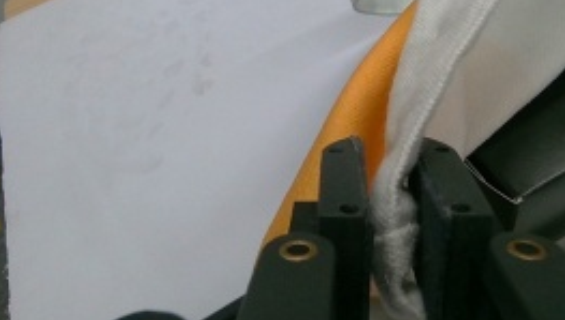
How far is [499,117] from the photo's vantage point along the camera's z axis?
132mm

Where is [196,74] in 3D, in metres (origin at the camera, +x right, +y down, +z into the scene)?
(-0.050, -0.051, 0.281)

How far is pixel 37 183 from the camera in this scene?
10.37 inches

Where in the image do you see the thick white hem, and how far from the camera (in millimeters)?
[396,220], 90 millimeters

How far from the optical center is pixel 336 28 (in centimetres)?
27.1

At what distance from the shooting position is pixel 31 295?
22.3 cm

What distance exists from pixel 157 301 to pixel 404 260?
14.2cm

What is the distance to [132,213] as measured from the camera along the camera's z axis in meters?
0.233

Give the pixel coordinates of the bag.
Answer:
(355,123)

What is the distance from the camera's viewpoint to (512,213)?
130 mm

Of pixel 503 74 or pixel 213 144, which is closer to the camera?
pixel 503 74

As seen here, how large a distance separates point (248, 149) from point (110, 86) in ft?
0.371

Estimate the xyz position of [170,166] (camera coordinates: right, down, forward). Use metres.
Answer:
(-0.056, 0.003, 0.244)

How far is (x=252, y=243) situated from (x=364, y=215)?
0.437 feet

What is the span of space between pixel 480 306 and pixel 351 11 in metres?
0.232

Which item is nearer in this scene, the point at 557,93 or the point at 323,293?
the point at 323,293

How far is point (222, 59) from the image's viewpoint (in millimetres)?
284

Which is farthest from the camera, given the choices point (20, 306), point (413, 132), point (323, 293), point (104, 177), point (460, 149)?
point (104, 177)

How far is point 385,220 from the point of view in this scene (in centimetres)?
9.0
